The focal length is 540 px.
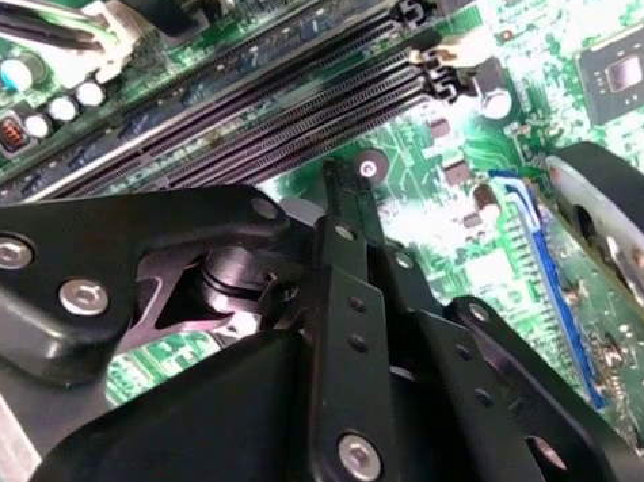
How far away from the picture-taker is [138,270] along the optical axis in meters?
0.09

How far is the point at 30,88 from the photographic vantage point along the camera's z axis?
0.458 feet

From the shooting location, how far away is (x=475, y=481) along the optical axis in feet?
0.24

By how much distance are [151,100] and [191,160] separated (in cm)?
2.0

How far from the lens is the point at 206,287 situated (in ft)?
0.38

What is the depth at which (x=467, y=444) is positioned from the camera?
0.254 feet

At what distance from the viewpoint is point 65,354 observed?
0.07 meters

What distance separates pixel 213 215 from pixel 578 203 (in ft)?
0.27

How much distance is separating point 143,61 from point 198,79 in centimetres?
2.0

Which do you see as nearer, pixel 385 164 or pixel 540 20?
pixel 540 20

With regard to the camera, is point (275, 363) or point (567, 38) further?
point (567, 38)

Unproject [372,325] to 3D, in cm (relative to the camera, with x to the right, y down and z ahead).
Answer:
(0.8, 1.4, 9.1)

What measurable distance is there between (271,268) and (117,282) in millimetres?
42

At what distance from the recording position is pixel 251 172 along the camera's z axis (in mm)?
150

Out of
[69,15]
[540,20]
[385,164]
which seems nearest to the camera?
[69,15]

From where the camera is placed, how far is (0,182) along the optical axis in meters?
0.15

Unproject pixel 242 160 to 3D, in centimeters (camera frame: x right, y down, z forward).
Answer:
(-2.2, -2.3, 14.9)

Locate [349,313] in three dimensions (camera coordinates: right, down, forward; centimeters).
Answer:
(0.4, 1.2, 9.0)

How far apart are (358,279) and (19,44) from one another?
10.7cm

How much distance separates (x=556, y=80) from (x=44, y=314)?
5.34 inches

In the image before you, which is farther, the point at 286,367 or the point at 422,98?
the point at 422,98

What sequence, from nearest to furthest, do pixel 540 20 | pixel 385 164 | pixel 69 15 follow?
pixel 69 15, pixel 540 20, pixel 385 164

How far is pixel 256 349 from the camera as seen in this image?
8.3cm
